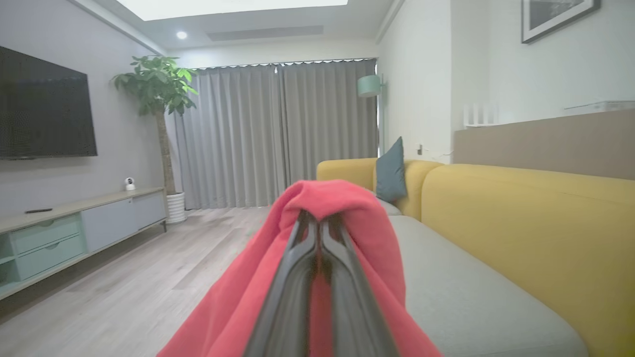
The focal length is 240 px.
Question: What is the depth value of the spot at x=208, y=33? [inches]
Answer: 123.9 in

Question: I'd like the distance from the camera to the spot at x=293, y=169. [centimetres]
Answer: 368.6 cm

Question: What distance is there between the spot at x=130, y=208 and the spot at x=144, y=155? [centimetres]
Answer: 101.9 cm

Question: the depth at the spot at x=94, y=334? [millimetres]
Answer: 1064 mm

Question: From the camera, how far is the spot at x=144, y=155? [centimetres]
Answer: 286.7 cm

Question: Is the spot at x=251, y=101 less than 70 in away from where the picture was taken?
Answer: no

